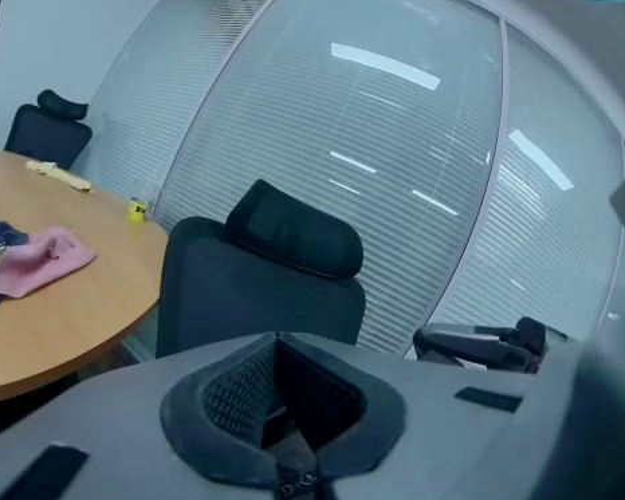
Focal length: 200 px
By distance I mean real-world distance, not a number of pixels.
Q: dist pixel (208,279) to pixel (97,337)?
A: 22.1 cm.
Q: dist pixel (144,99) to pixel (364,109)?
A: 105.8 cm.
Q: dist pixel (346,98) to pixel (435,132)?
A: 32.9 cm.
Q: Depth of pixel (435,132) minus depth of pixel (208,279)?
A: 24.4 cm.
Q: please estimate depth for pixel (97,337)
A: 14.8 cm.
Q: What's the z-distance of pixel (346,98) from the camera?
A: 61.1 cm.
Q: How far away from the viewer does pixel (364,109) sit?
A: 61.1 cm.
